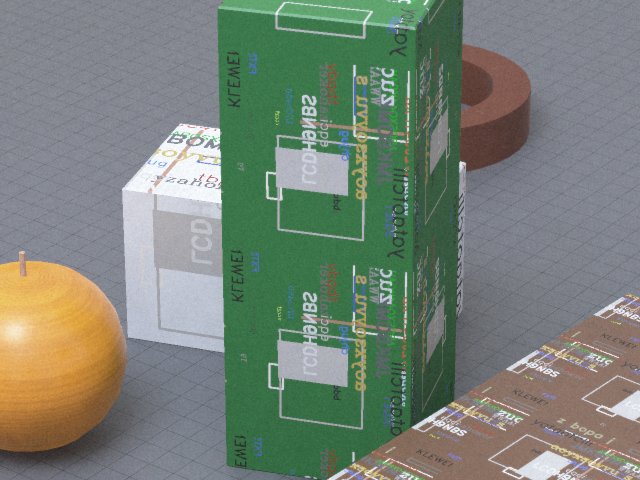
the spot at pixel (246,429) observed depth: 111 centimetres
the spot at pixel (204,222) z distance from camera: 117 centimetres
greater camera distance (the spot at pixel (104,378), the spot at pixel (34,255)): The spot at pixel (34,255)
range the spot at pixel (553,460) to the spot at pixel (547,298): 24 centimetres
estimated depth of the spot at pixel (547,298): 124 centimetres
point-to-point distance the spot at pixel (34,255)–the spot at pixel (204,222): 14 centimetres
